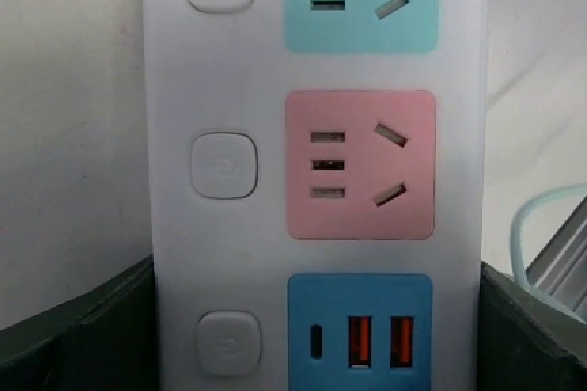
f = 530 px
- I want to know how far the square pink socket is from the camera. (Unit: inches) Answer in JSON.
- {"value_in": 5}
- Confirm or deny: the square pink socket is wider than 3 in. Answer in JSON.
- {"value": false}
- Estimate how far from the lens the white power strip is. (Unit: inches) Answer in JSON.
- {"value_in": 4}
